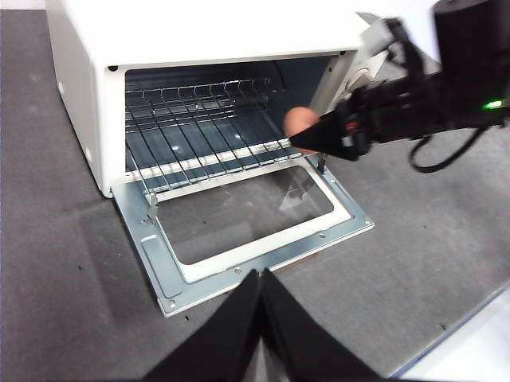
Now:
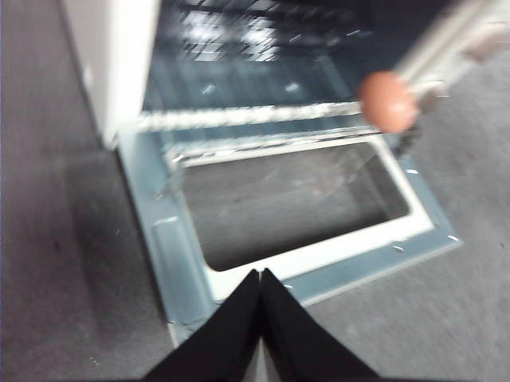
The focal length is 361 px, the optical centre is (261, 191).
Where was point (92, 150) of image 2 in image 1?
[97, 202]
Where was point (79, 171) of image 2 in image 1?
[89, 218]
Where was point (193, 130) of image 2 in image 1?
[165, 175]
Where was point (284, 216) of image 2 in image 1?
[241, 228]
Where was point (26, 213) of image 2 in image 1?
[57, 250]
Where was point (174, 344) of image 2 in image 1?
[167, 320]
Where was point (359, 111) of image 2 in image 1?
[288, 145]
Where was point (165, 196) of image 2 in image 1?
[149, 222]
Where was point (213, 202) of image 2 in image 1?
[186, 225]
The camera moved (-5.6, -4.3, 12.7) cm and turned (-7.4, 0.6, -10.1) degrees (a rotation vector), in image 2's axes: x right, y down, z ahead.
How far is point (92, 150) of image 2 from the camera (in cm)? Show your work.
Match in image 1: (97, 202)
Lens distortion: small
Corrected for the turn = (97, 202) rotated by (7.4, -0.6, 10.1) degrees = (96, 126)
Disparity in y = 126 - 150 = -24 px
Pixels from centre = 126 - 191 = -65 px
Depth = (focal length * move down - pixels from centre * move ahead) / disparity = (361 * (-4.3) - (-65) * 12.7) / (-24) = (-1552.3 - (-825.5)) / (-24) = -726.8 / (-24) = 30.3 cm
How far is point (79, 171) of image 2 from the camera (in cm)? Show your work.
Match in image 1: (89, 218)
Lens distortion: small
Corrected for the turn = (89, 218) rotated by (7.4, -0.6, 10.1) degrees = (86, 140)
Disparity in y = 140 - 171 = -31 px
Pixels from centre = 140 - 191 = -51 px
Depth = (focal length * move down - pixels from centre * move ahead) / disparity = (361 * (-4.3) - (-51) * 12.7) / (-31) = (-1552.3 - (-647.7)) / (-31) = -904.6 / (-31) = 29.2 cm
